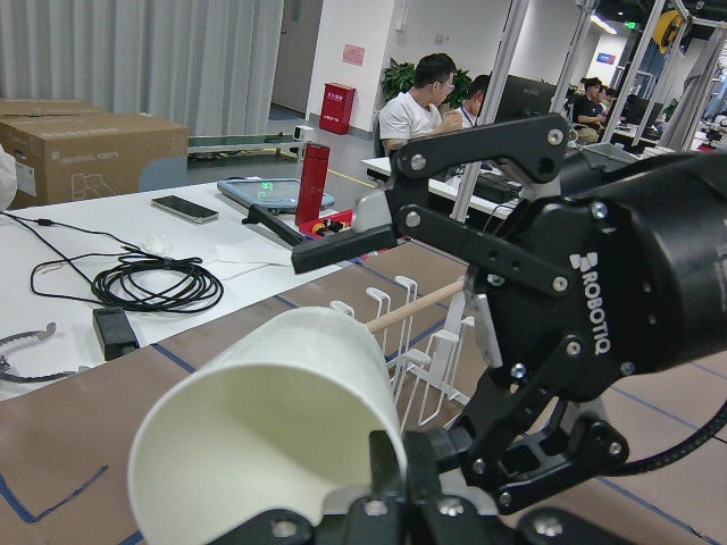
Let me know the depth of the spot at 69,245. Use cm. 105.7 cm
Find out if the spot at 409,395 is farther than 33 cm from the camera Yes
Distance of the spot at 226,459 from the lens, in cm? 19.1 cm
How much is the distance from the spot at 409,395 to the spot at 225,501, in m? 0.561 m
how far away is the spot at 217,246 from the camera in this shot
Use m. 1.196 m
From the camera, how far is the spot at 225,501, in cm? 18.3 cm
